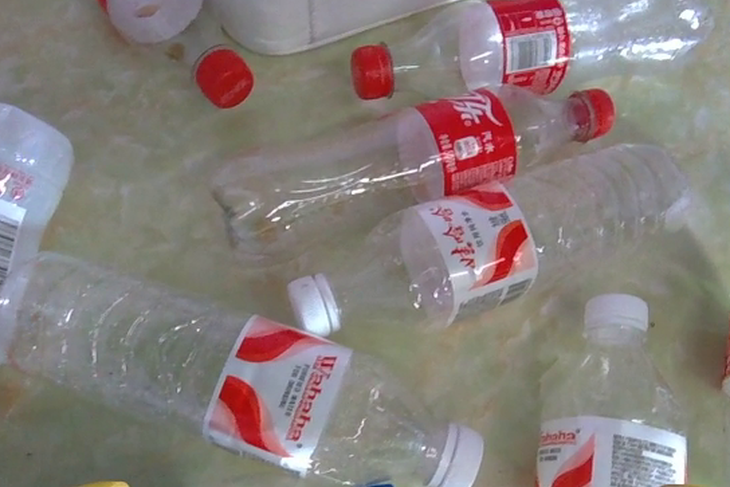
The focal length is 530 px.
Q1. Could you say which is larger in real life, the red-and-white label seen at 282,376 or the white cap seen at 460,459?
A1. red-and-white label

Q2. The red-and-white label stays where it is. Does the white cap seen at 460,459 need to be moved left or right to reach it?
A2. left

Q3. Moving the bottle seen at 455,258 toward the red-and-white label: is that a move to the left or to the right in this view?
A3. left

